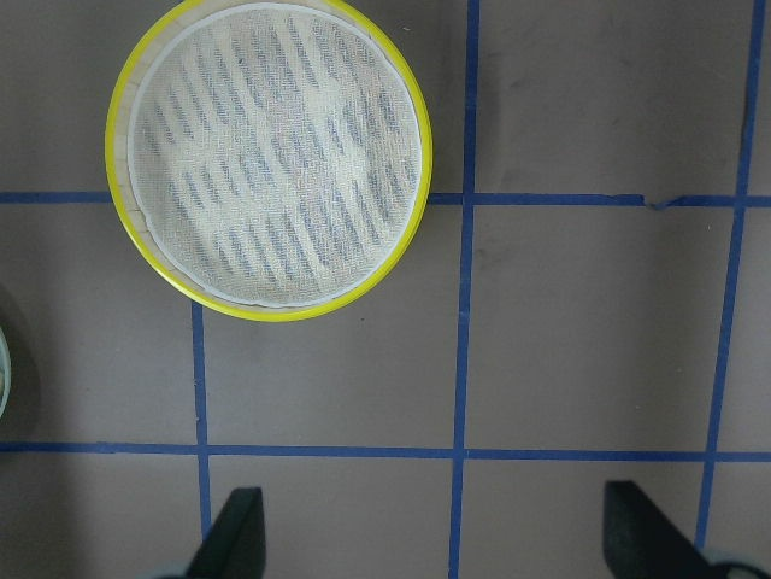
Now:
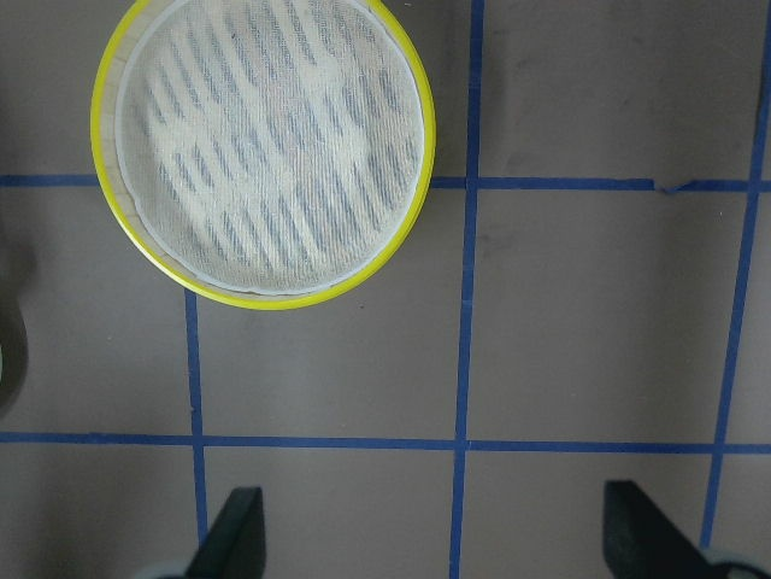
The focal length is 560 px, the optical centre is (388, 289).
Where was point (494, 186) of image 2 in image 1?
[490, 202]
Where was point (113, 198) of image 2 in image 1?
[125, 215]
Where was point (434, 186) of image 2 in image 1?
[432, 202]
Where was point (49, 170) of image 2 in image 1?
[62, 187]
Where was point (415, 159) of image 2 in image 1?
[413, 177]
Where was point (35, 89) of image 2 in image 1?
[49, 110]
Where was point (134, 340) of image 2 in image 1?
[141, 351]
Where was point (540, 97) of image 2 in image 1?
[533, 116]
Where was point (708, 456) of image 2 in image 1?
[701, 464]
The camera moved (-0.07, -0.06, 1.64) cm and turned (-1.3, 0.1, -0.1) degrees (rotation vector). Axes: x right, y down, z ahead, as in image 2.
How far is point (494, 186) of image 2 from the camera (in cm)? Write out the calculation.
Same point in image 1: (490, 202)
Lens distortion: small
Without the rotation = (490, 202) rotated by (1.3, -0.1, 0.1) degrees = (490, 189)
Parallax in x = 490 - 494 = -4 px, too small to triangulate
Estimated depth ≈ 47.0 cm
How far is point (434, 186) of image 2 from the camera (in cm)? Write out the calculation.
Same point in image 1: (432, 202)
Lens distortion: small
Without the rotation = (432, 202) rotated by (1.3, -0.1, 0.1) degrees = (431, 189)
Parallax in x = 431 - 434 = -3 px, too small to triangulate
Estimated depth ≈ 47.1 cm
